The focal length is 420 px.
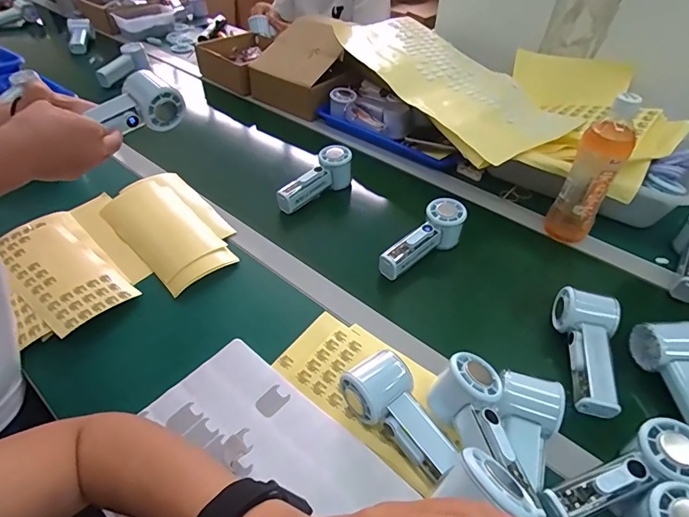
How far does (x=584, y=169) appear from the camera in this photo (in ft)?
1.890

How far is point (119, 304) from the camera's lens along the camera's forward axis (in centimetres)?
54.1

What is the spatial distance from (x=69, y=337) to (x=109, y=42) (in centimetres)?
112.2

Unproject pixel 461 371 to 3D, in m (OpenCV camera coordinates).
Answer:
(0.115, 0.111, 0.416)

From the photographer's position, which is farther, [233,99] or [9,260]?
[233,99]

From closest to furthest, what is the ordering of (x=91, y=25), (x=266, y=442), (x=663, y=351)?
(x=266, y=442), (x=663, y=351), (x=91, y=25)

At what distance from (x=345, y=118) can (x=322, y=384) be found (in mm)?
580

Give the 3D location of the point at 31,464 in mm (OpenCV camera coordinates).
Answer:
(-209, 138, 282)

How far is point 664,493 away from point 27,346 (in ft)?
2.175

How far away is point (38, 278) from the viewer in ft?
1.826

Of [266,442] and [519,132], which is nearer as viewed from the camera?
[266,442]

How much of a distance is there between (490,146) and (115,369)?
0.630 metres

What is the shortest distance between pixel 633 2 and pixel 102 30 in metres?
1.325

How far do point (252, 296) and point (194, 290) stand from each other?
0.081 metres

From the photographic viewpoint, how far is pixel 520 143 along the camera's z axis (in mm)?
671

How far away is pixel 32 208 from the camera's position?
0.629 meters

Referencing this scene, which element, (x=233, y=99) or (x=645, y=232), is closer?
(x=645, y=232)

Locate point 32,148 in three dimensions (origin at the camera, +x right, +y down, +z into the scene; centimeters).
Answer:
(-28.6, -10.1, 38.6)

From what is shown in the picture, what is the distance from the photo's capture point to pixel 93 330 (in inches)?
20.76

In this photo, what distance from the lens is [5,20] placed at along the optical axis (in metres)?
1.283

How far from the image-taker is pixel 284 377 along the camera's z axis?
0.475 metres

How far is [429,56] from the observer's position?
0.876 metres

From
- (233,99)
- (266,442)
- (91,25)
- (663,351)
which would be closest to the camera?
(266,442)
